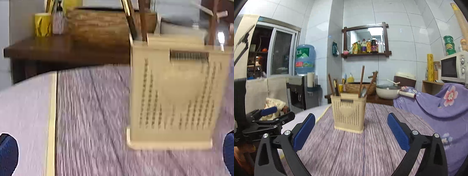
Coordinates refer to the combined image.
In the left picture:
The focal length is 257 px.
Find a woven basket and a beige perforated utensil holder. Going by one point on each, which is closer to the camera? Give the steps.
Woven basket: pixel (105, 26), depth ≈ 91.4 cm
Beige perforated utensil holder: pixel (178, 90), depth ≈ 33.7 cm
Comparison: 33.7 < 91.4
Closer: beige perforated utensil holder
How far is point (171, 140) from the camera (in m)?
0.361
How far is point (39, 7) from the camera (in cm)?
125.3
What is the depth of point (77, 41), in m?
1.013
